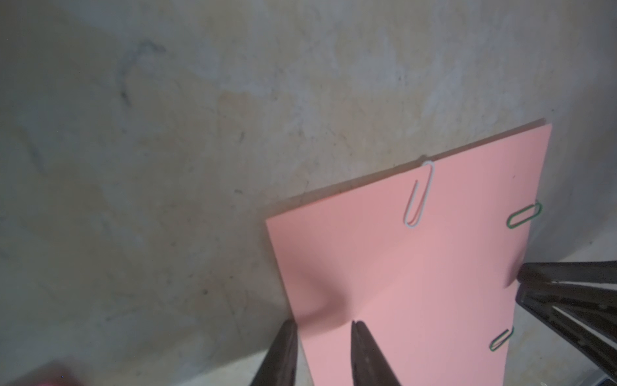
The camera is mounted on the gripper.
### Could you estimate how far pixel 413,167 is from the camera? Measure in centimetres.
8.8

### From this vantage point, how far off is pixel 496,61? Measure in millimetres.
88

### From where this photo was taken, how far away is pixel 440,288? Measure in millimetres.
113

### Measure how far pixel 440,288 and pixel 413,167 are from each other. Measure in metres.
0.069

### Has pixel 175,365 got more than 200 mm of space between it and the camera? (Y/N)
N

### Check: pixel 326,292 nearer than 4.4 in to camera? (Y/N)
Y

